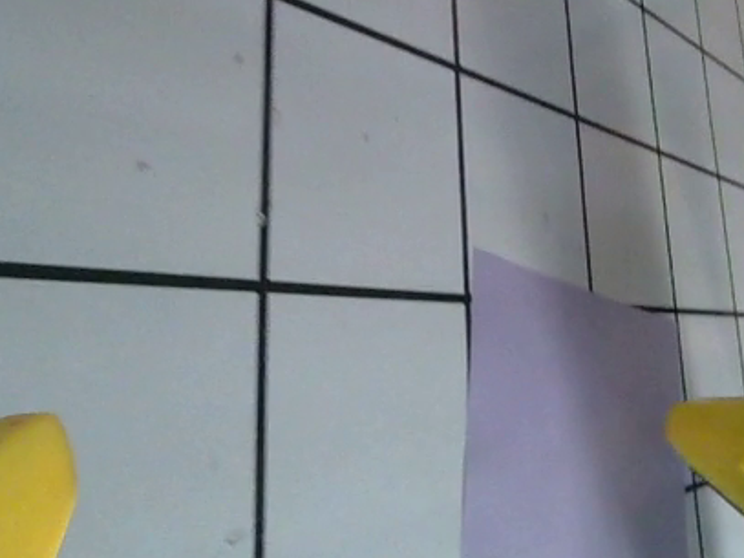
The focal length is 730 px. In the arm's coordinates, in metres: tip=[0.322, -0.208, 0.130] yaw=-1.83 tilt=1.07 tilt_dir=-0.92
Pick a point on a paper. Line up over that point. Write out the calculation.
Paper: pixel (573, 524)
Where the gripper would land: (42, 430)
Gap right in the picture ~ 0.233 m
Gap up in the picture ~ -0.042 m
Picture right, in the arm's axes = (cos(yaw), sin(yaw)) = (cos(-1.83), sin(-1.83)) = (-0.256, -0.967)
Picture up, in the arm's axes = (-sin(yaw), cos(yaw)) = (0.967, -0.256)
Move = gap right * picture right + gap up * picture up = 0.233 * (-0.256, -0.967) + (-0.042) * (0.967, -0.256) = (-0.100, -0.215) m
Goal = tip + move = (0.322, -0.208) + (-0.100, -0.215) = (0.222, -0.423) m
Distance to move = sqrt((-0.100)**2 + (-0.215)**2) = 0.237 m
Lined up before the move (within 0.02 m)? 0.237 >= 0.02, so no
